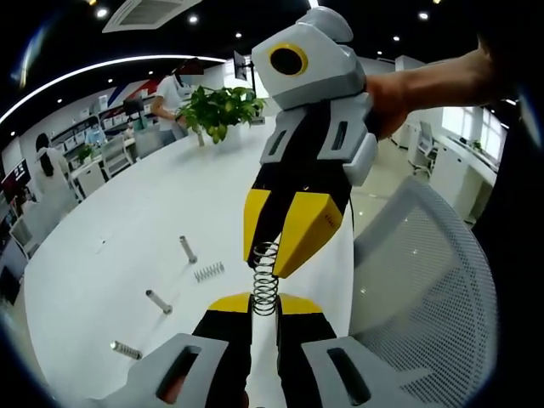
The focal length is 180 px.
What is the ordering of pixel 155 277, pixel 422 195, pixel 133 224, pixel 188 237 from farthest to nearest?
1. pixel 133 224
2. pixel 188 237
3. pixel 155 277
4. pixel 422 195

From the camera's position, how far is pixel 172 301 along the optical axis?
9.10 inches

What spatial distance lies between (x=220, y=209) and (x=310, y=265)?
25.1 centimetres

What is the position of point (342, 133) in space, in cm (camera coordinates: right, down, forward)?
(4.7, -4.9, 9.7)

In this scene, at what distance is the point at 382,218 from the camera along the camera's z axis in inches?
10.38

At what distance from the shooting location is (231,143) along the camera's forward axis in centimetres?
79.0

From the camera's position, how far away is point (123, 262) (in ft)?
0.950

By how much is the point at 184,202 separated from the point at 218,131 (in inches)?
15.40

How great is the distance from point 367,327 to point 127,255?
0.482 meters

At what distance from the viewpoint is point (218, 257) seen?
0.305 metres

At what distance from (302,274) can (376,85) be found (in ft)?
0.878

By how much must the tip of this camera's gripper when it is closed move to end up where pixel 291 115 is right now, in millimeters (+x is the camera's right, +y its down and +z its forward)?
(16, -140, 18)

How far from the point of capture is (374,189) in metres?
1.964

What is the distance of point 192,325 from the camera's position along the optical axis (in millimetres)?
202

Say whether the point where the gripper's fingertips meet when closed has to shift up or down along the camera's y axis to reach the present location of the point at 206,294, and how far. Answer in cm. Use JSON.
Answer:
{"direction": "down", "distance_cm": 6.9}

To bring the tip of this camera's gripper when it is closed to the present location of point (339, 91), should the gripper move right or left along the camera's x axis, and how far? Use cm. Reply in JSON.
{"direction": "right", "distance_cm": 4.7}

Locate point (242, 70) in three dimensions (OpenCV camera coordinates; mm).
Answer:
(-304, -1735, 1673)

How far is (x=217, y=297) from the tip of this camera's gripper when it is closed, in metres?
0.164

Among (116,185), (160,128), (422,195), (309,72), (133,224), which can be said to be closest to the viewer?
(309,72)

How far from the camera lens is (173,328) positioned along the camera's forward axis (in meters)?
0.194

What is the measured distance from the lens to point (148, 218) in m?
0.412

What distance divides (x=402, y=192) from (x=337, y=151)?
0.222 m

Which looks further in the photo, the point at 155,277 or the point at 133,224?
the point at 133,224

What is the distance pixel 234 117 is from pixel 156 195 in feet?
1.477

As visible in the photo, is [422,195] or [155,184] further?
[155,184]

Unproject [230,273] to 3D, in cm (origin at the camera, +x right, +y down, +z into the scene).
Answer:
(-6.0, 10.0, 27.8)
